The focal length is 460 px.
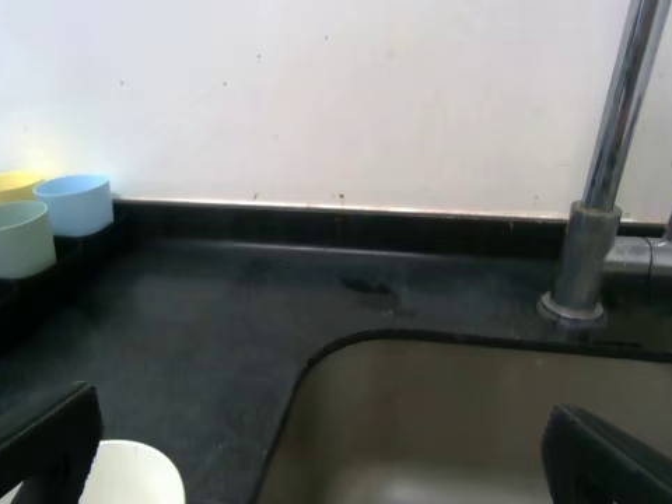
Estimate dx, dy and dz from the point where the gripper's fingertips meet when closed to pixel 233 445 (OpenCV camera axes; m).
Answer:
(-0.063, 0.089, 0.193)

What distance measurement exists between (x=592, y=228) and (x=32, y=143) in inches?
24.18

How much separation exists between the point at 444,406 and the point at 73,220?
16.25 inches

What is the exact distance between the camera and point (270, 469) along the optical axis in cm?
27.6

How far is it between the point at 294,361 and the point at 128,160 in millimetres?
341

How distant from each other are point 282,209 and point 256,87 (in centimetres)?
13.2

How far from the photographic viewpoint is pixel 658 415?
0.312 meters

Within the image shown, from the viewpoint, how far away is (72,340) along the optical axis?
15.26 inches

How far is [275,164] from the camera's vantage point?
51.2 cm

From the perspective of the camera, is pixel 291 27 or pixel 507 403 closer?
pixel 507 403

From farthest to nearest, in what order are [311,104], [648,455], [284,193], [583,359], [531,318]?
[284,193] > [311,104] > [531,318] > [583,359] > [648,455]

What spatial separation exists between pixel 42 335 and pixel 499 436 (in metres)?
0.380

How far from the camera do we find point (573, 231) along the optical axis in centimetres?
38.1

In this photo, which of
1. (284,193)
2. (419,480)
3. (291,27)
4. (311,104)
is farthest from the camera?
(284,193)

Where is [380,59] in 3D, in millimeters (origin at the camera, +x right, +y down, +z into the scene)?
(42, -186, 447)

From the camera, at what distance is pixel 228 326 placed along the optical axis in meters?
0.403

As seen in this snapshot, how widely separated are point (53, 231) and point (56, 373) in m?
0.193

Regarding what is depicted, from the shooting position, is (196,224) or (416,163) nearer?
(416,163)

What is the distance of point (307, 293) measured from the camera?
45.1 centimetres

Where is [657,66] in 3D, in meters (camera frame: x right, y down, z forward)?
(0.287, -0.166, 0.418)

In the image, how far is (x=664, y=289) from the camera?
44.1 cm

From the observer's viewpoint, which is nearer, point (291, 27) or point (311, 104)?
point (291, 27)

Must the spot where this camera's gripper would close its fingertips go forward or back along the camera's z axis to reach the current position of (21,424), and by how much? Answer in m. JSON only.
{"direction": "back", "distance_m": 0.023}

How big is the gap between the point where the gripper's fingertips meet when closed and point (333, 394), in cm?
24.2

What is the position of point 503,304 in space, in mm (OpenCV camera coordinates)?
(154, 49, 427)

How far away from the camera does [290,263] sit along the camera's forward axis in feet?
1.654

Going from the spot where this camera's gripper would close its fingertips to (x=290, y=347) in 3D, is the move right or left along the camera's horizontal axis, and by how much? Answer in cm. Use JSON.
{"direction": "left", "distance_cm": 3.5}
